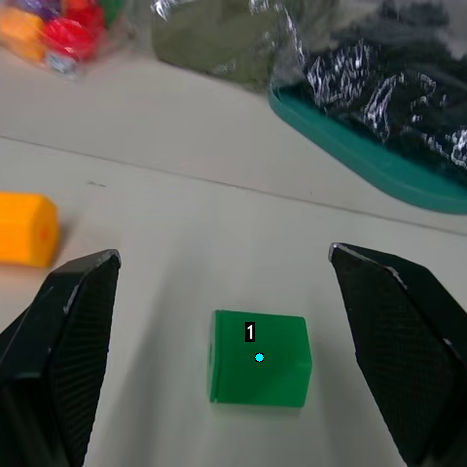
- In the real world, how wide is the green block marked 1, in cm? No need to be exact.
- ~3 cm
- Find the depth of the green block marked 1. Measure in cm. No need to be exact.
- ~12 cm
